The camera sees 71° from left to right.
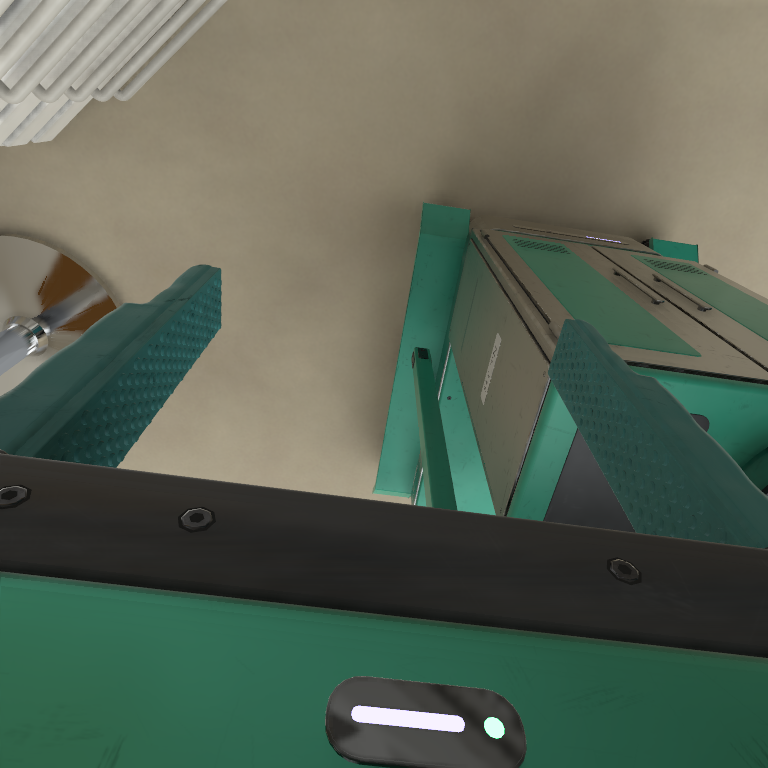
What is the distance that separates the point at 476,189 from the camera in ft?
3.596

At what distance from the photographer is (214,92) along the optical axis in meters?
1.017

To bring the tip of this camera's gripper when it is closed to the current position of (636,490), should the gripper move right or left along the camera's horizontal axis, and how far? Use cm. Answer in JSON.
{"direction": "right", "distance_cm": 6.2}

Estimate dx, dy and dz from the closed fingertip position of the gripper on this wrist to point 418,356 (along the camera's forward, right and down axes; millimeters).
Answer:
(776, 60, -27)

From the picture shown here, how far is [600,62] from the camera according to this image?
990 millimetres

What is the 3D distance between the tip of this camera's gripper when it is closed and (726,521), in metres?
0.130

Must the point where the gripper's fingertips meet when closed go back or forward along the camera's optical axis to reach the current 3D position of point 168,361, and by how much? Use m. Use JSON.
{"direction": "back", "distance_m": 0.052}

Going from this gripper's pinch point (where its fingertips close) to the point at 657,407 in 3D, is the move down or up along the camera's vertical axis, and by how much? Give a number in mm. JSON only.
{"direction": "down", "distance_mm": 30}

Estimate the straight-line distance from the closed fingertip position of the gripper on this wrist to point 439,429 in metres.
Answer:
0.573

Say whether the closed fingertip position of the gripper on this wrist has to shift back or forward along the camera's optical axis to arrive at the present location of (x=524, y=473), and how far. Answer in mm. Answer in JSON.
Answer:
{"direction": "forward", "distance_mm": 268}

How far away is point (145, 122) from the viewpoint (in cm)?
104.2

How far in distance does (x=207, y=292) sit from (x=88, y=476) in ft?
0.390

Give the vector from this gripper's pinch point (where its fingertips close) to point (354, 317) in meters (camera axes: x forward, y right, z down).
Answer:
(1.022, -0.070, -0.128)

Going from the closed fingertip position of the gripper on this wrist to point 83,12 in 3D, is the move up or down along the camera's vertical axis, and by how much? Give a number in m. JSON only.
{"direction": "up", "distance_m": 0.397}

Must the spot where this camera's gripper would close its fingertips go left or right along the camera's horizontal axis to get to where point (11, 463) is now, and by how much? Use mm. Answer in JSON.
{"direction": "left", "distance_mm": 55}

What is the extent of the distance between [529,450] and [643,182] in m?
0.868

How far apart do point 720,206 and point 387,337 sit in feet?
2.438

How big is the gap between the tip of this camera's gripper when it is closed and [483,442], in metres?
0.446

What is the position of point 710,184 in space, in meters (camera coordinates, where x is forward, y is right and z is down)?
(1.089, 0.658, -0.402)

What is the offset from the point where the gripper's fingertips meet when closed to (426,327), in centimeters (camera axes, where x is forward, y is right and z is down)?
(87.5, 8.2, -9.0)
